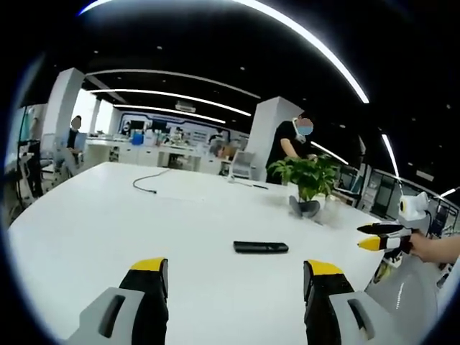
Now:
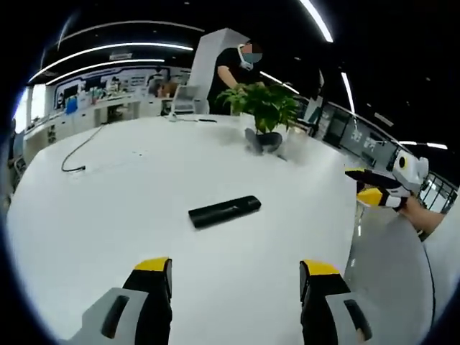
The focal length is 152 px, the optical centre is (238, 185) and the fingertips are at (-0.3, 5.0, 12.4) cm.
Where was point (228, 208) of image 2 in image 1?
[264, 246]
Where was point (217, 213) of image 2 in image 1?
[255, 248]
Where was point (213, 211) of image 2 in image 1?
[252, 246]
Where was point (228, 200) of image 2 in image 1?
[265, 242]
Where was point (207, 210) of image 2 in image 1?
[248, 244]
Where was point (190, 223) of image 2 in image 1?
[232, 249]
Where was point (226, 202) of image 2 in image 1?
[263, 242]
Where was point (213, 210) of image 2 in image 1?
[252, 245]
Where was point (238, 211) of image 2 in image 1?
[271, 250]
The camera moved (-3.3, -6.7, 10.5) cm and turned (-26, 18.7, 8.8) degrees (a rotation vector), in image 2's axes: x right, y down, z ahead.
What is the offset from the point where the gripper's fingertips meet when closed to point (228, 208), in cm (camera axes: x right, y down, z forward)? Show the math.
Match in image 1: (264, 246)
Lens distortion: too large to triangulate
Depth by eye ≈ 29.6 cm
Right of the camera ≈ -1.8 cm
Down from the camera ≈ 4.4 cm
From the fingertips = (right, down, depth) - fingertips = (-1.8, 4.4, 29.6) - (-0.3, 5.0, 12.4) = (-1.5, -0.6, 17.2) cm
Is that point where the fingertips would close? no
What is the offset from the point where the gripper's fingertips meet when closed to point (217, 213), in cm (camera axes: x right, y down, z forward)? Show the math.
Match in image 1: (255, 248)
Lens distortion: too large to triangulate
Depth by eye ≈ 27.9 cm
Right of the camera = (x - centre x) * depth / focal length = (217 - 238) * 27.9 / 152 = -3.9 cm
Down from the camera = (y - centre y) * depth / focal length = (213 - 185) * 27.9 / 152 = 5.1 cm
From the fingertips = (right, down, depth) - fingertips = (-3.9, 5.1, 27.9) - (-0.3, 5.0, 12.4) = (-3.6, 0.1, 15.5) cm
Is that point where the fingertips would close? no
